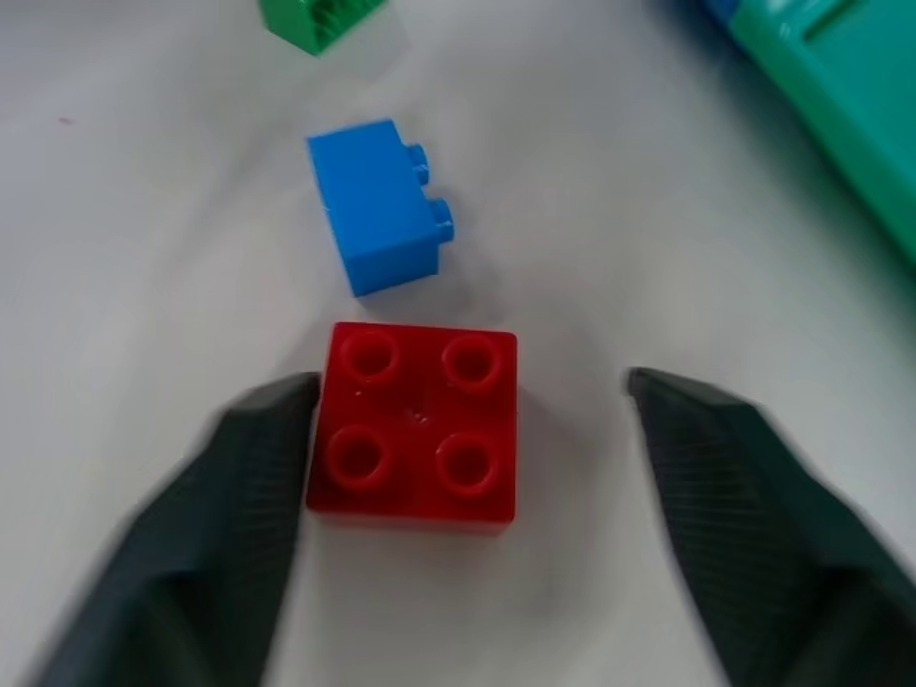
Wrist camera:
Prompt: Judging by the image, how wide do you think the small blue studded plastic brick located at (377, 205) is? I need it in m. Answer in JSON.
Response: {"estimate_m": 0.02}

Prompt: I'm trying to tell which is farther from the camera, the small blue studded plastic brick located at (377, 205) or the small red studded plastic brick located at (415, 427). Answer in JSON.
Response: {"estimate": "small blue studded plastic brick"}

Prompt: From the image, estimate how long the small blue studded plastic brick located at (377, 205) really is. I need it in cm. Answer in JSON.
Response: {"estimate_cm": 3}

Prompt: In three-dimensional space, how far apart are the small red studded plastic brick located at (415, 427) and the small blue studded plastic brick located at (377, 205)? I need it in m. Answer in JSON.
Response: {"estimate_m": 0.05}

